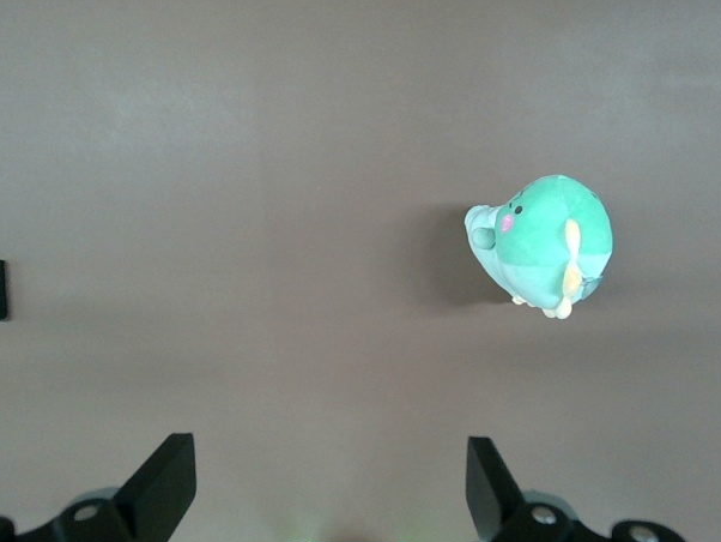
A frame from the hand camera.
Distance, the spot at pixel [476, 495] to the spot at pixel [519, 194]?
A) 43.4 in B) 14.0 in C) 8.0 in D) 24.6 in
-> B
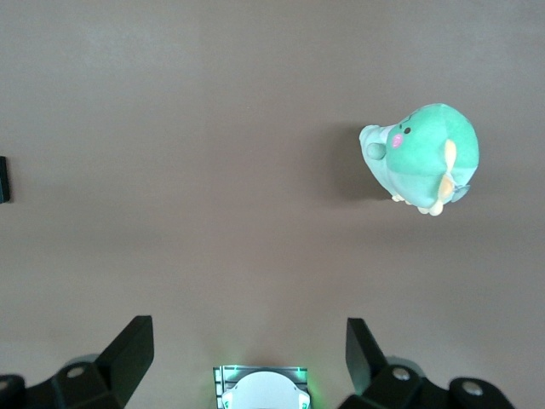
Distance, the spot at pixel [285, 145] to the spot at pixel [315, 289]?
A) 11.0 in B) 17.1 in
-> A
